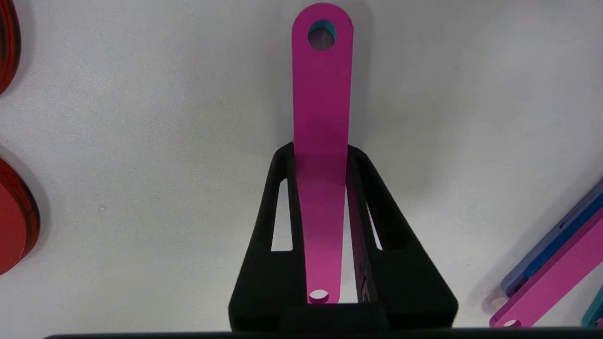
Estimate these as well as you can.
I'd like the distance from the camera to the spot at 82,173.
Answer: 126 millimeters.
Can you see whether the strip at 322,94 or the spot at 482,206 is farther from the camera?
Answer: The spot at 482,206.
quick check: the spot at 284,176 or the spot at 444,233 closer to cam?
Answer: The spot at 284,176.
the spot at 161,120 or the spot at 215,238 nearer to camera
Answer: The spot at 161,120.
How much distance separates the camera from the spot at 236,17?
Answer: 104 millimeters.
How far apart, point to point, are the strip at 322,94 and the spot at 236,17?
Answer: 41 millimeters.
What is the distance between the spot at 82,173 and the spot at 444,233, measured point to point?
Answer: 164 millimeters.
